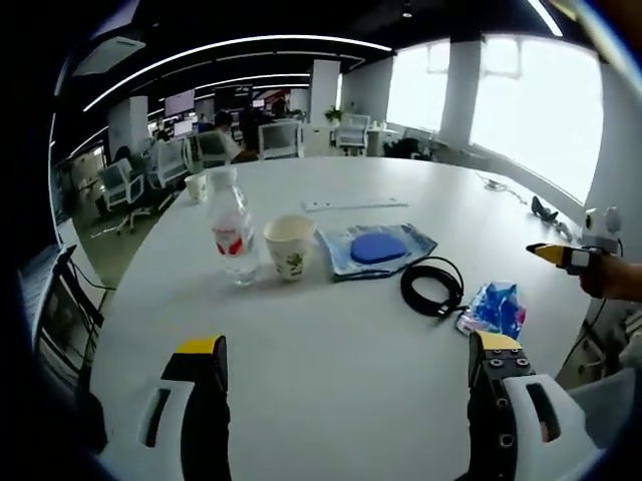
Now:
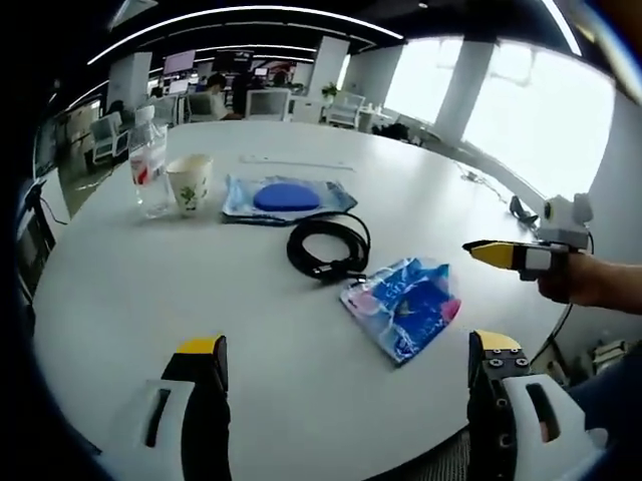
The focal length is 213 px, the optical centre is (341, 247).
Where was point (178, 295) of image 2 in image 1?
[329, 362]
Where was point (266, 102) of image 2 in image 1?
[278, 136]
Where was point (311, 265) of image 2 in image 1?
[433, 307]
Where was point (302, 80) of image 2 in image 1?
[300, 106]
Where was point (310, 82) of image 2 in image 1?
[310, 107]
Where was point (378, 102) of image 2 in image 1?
[381, 118]
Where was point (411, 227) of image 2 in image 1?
[475, 255]
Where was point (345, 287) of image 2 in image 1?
[456, 317]
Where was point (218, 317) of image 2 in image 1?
[378, 370]
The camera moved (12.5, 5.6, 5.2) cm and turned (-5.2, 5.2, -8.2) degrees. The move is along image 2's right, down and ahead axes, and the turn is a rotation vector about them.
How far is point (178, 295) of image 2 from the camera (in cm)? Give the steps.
Same point in image 1: (329, 362)
Lens distortion: too large to triangulate
Depth ~ 17.5 cm
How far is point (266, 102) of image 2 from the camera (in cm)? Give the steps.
Same point in image 1: (278, 136)
Lens distortion: too large to triangulate
Depth ~ 168.8 cm
